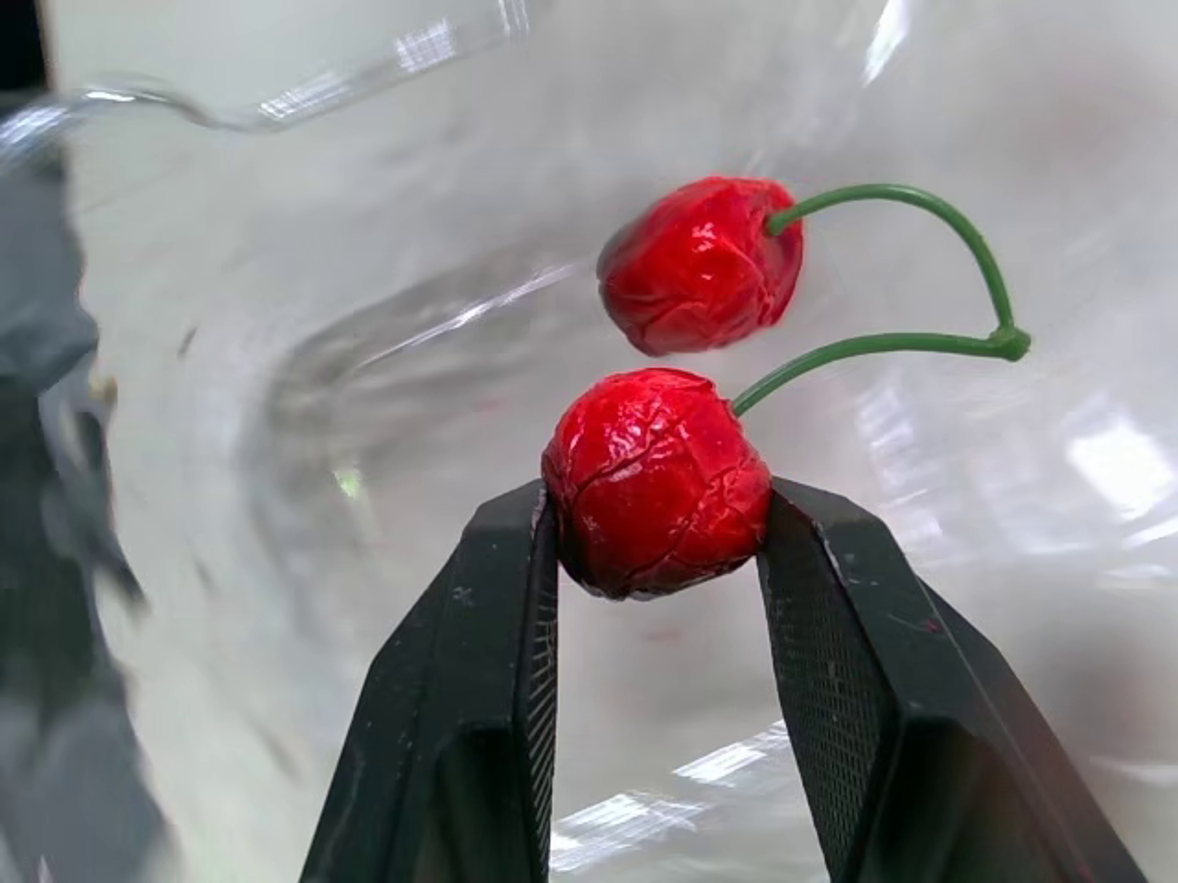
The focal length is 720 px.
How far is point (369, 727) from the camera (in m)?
0.059
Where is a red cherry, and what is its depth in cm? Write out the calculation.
Position in the image: (656, 479)
Edge pixels: (634, 373), (682, 588)
Size in pixels = √((682 - 634)² + (588 - 373)²) = 220 px
Real size ≈ 2.7 cm
Depth = focal length × real size / size in pixels = 720 × 2.7 / 220 = 8.8 cm
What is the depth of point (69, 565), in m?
0.163
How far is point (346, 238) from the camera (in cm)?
16.5
